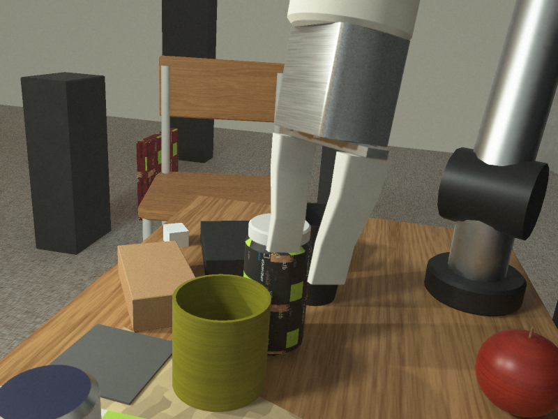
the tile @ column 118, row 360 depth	50 centimetres
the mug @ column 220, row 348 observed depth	43 centimetres
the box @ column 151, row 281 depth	59 centimetres
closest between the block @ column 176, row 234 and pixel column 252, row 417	Pixel column 252, row 417
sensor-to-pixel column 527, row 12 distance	61 centimetres
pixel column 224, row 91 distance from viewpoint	175 centimetres
